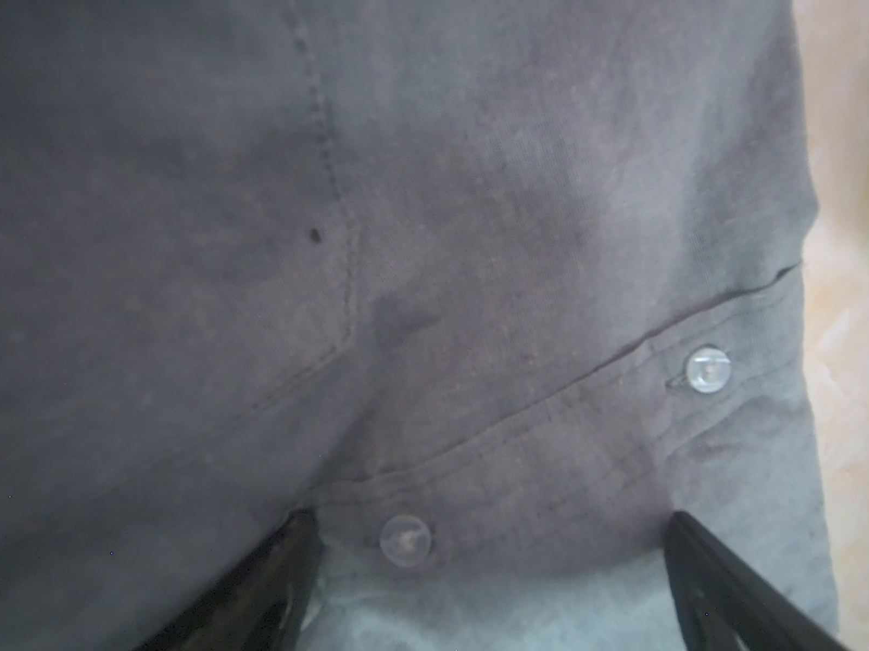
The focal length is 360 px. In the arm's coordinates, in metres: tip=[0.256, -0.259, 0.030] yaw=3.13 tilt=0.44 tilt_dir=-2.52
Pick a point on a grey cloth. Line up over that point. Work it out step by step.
Grey cloth: pixel (373, 245)
Where the gripper would land: (485, 536)
Error right in the image ≈ -0.023 m
Error up in the image ≈ 0.069 m
Image right, in the arm's axes = (cos(yaw), sin(yaw)) = (cos(3.13), sin(3.13)) = (-1.000, 0.012)
Image up, in the arm's axes = (-sin(yaw), cos(yaw)) = (-0.012, -1.000)
Move = error right * image right + error up * image up = -0.023 * (-1.000, 0.012) + 0.069 * (-0.012, -1.000) = (0.022, -0.069) m
Target = tip + move = (0.256, -0.259) + (0.022, -0.069) = (0.278, -0.328) m
Length of the move = sqrt(0.022^2 + (-0.069)^2) = 0.072 m
Lined up before the move (within 0.02 m)? 0.072 >= 0.02, so no
